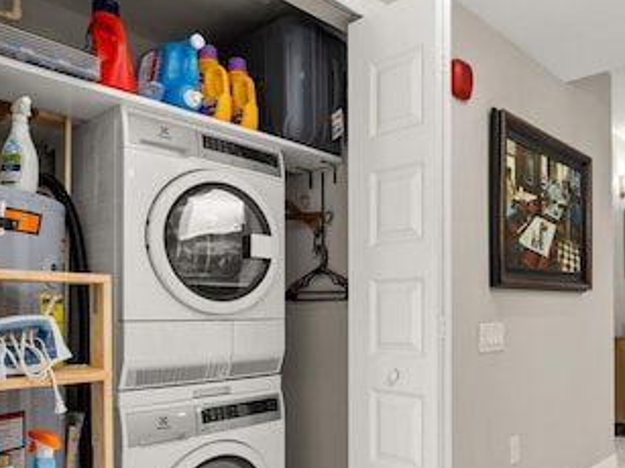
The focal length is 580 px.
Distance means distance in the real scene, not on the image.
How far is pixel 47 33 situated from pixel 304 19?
0.90m

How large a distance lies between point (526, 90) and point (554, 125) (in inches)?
13.4

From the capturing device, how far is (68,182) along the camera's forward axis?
189 centimetres

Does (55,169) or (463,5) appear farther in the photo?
(463,5)

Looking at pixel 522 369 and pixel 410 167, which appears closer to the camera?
pixel 410 167

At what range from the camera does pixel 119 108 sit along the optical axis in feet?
5.81

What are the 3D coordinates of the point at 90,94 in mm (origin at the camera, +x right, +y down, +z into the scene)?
(-587, -363, 1728)

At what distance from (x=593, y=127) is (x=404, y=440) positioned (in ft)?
8.45

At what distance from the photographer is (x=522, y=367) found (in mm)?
2614

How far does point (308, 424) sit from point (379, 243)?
91 centimetres

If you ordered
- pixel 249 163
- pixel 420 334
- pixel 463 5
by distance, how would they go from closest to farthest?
1. pixel 420 334
2. pixel 249 163
3. pixel 463 5

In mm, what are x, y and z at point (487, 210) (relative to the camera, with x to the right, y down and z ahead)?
(773, -96, 2498)

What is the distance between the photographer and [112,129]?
1784 mm

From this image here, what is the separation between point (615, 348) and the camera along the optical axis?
419 centimetres

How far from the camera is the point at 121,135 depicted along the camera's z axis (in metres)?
1.75

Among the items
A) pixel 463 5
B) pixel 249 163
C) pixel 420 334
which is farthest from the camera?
pixel 463 5

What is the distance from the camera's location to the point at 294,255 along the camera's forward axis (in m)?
2.43

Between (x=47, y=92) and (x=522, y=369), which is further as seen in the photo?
(x=522, y=369)

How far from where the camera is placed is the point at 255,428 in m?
1.90

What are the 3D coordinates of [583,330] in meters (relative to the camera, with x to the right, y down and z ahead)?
(1.55, 0.55, 3.12)

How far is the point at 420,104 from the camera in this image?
1.71 metres

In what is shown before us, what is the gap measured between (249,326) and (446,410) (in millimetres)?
708

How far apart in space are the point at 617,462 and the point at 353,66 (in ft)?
10.5
